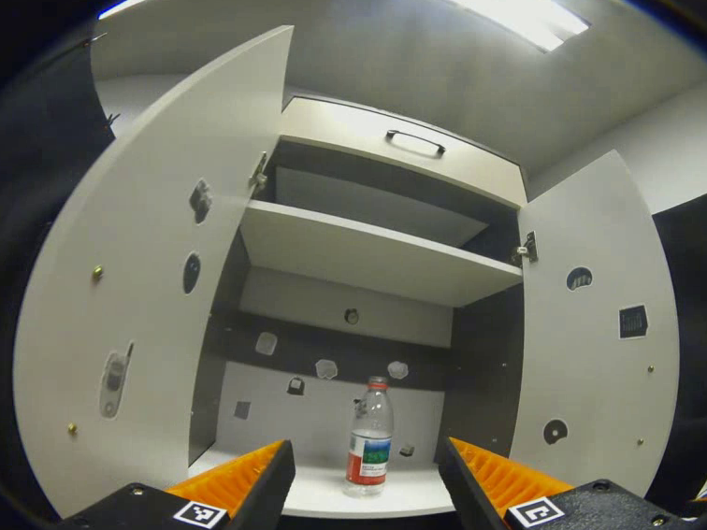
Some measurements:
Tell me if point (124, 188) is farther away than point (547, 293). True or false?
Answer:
false
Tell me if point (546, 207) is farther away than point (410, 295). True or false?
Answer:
false
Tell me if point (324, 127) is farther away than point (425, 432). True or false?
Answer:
false
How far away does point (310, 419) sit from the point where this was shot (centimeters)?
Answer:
61.0 cm
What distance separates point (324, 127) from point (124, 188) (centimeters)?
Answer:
39.1 cm
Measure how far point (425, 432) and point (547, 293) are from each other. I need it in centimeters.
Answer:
52.5 cm
